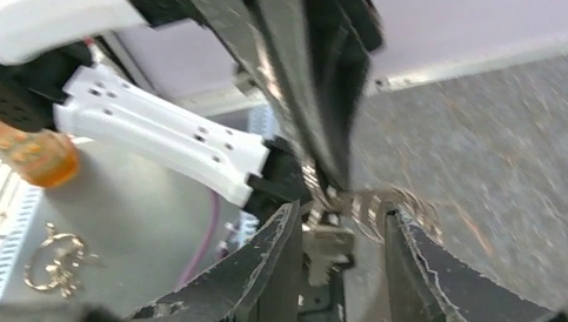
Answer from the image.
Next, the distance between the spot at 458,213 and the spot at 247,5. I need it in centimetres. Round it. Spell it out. Forty-five centimetres
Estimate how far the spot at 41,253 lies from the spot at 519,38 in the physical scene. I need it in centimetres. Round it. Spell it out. Seventy-seven centimetres
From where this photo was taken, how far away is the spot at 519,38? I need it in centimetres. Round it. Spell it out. Seventy-six centimetres
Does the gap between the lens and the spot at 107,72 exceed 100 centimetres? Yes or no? No
